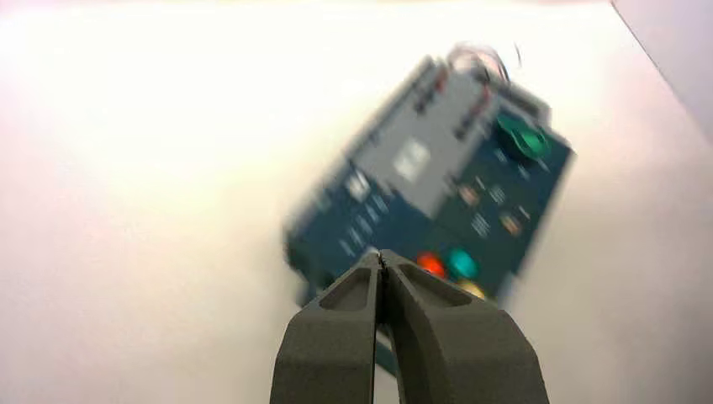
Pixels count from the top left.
From the camera's viewpoint, the farther of the point at (x=249, y=348) and the point at (x=335, y=340) is the point at (x=249, y=348).
From the viewpoint of this photo, the point at (x=333, y=269) is 13 in away.
Along the camera's viewing axis, the point at (x=74, y=284) is 14 in out.
In the real scene, the point at (x=74, y=284) and the point at (x=664, y=379) are separated by 27 in, point to point.
